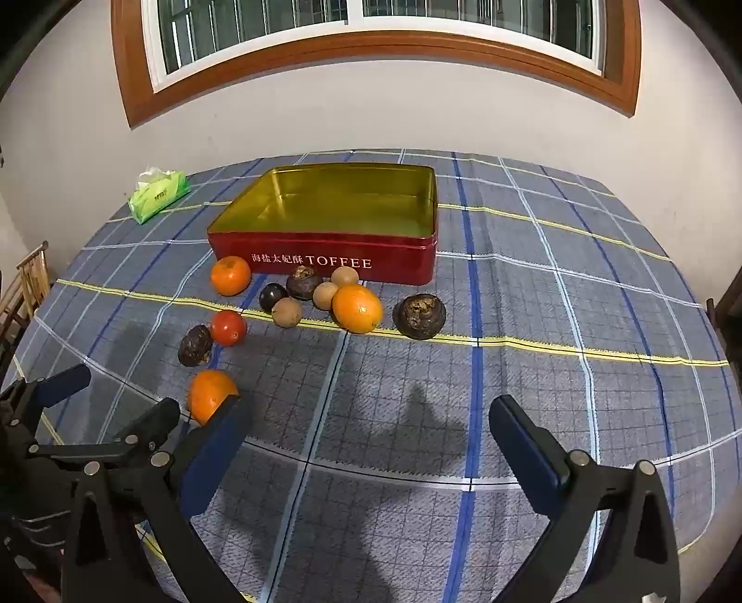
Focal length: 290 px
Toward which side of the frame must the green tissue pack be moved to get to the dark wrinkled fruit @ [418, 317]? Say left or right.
Right.

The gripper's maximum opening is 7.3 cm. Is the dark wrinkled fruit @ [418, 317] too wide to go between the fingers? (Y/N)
N.

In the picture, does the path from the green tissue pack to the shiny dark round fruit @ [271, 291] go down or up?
Down.

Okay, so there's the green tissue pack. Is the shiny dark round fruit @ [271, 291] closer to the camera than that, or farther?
Closer.

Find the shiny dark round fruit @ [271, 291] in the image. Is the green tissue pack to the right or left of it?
Left.

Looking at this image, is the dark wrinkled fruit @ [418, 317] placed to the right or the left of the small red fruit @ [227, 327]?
Right.

